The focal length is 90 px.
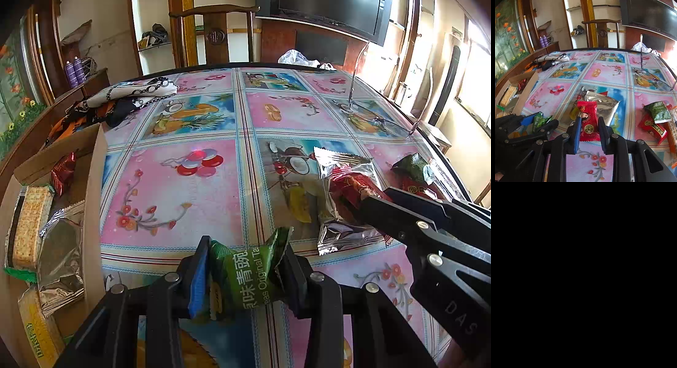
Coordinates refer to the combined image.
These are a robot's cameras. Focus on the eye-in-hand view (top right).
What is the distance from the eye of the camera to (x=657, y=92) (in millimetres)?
174

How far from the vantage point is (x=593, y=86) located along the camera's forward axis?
0.753 ft

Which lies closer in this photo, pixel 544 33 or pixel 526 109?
pixel 526 109

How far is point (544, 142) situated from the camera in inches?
2.74

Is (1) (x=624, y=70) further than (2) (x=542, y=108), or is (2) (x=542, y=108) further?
(1) (x=624, y=70)

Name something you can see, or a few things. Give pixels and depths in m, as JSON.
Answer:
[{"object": "green packet", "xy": [538, 121], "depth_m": 0.135}, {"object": "silver packet", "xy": [604, 101], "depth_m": 0.154}, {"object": "red snack packet", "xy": [588, 123], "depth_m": 0.116}, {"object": "patterned cloth", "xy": [551, 58], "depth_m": 0.376}]

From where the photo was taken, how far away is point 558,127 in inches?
6.06

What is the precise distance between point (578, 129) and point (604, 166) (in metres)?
0.08

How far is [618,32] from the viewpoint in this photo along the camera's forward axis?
2.508ft

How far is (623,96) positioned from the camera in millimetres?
189

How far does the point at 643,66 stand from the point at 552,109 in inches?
14.11

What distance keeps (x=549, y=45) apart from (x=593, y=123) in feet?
5.15

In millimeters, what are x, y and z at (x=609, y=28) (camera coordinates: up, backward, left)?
(1045, -1109, -371)

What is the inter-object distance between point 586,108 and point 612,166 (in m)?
0.10

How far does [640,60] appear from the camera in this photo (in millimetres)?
323

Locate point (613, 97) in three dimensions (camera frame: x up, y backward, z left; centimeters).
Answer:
(-1.5, -19.2, -6.4)

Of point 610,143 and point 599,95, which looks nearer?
point 610,143

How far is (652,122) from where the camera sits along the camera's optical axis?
11.3 centimetres
